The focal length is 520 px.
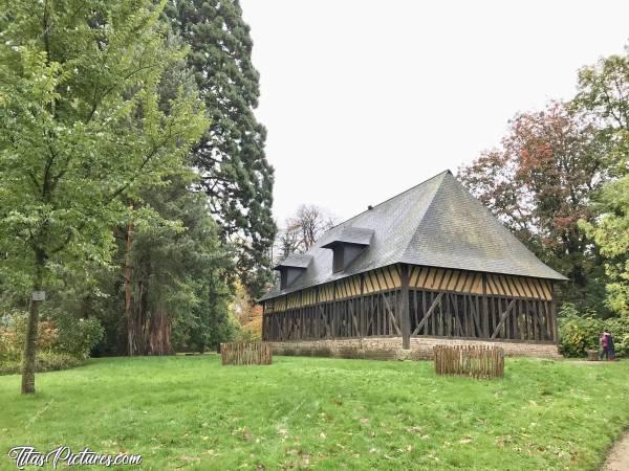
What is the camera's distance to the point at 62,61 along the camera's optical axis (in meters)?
11.7

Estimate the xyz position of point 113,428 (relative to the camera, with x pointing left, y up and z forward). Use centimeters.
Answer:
(340, -327, 873)

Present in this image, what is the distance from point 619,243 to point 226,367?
15076 mm

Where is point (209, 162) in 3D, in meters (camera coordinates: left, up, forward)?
(6.62, 4.58, 32.41)

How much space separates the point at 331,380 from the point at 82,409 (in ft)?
17.9

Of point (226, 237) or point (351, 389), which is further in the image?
point (226, 237)

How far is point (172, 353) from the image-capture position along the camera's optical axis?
26.8 metres

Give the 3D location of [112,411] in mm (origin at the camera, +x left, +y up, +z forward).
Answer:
(3846, -3367, 9836)

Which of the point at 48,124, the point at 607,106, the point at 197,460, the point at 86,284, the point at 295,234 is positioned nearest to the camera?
the point at 197,460

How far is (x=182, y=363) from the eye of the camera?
18.8m

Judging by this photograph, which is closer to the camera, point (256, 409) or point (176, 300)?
point (256, 409)

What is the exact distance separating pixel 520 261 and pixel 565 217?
30.9 feet

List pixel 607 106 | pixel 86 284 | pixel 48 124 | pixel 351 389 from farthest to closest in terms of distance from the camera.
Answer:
pixel 607 106 → pixel 86 284 → pixel 351 389 → pixel 48 124

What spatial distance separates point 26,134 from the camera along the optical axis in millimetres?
9453

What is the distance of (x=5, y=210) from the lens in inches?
385

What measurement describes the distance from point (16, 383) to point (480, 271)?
16523mm

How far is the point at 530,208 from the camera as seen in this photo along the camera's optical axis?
33625 millimetres

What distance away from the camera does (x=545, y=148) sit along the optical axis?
103ft

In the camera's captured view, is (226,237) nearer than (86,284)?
No

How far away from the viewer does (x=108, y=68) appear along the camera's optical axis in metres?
11.3

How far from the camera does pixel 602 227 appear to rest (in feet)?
67.4

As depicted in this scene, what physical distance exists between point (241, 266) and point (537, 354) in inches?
786

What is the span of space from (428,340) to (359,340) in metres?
3.76
